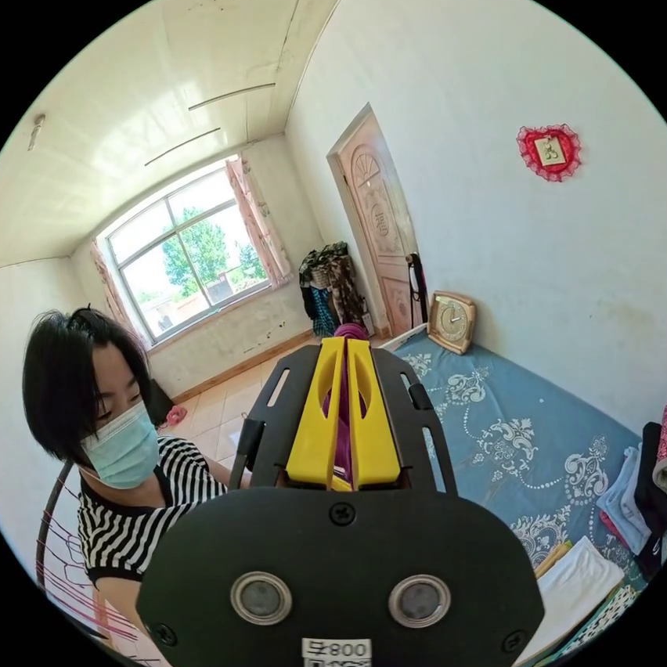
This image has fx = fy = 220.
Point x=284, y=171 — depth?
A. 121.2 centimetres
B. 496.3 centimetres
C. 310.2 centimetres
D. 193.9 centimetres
C. 310.2 centimetres
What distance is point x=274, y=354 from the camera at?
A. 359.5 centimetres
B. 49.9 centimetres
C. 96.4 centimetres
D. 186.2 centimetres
A. 359.5 centimetres
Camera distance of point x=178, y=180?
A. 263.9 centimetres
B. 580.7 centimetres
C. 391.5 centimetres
A. 263.9 centimetres
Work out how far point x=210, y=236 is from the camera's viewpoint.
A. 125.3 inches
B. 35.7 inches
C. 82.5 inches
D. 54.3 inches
A. 125.3 inches
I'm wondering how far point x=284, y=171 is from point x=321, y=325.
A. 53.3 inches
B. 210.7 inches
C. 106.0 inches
C. 106.0 inches
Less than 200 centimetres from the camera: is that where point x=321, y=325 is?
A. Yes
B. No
B. No
